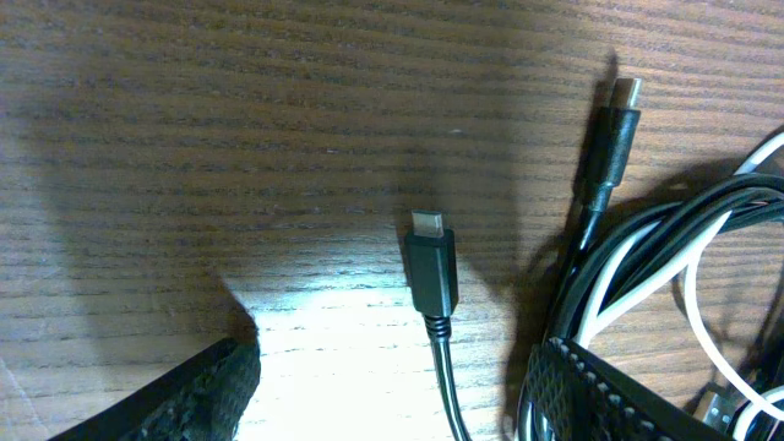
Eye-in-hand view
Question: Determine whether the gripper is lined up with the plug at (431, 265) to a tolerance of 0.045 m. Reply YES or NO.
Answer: YES

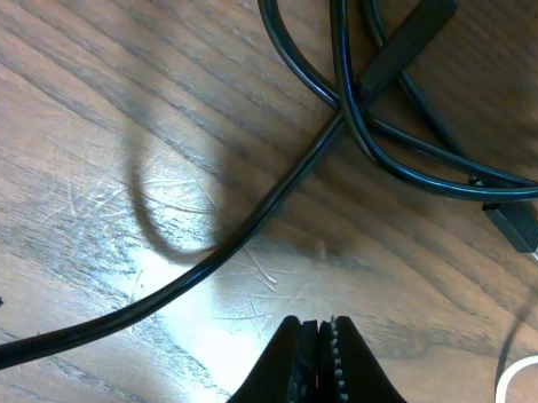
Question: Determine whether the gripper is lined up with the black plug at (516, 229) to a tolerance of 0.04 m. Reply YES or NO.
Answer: NO

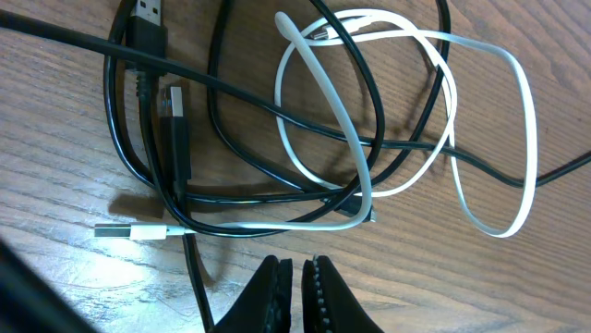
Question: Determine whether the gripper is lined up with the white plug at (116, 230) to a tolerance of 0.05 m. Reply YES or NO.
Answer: NO

